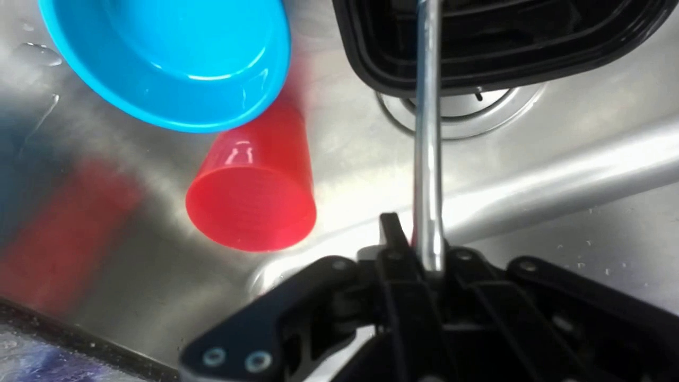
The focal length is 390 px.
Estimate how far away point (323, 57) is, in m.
0.252
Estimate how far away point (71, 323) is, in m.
0.242
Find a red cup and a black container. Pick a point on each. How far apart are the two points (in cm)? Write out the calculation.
Red cup: at (251, 206), depth ≈ 24.1 cm
Black container: at (517, 43), depth ≈ 20.6 cm
Difference across the image ≈ 17.2 cm
Depth difference = 24.1 - 20.6 = 3.5 cm
Total distance = √(difference across the image² + depth difference²) = √(17.2² + 3.5²) = 17.6 cm
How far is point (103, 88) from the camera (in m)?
0.209
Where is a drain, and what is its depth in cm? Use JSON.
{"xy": [475, 113], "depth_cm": 28.2}
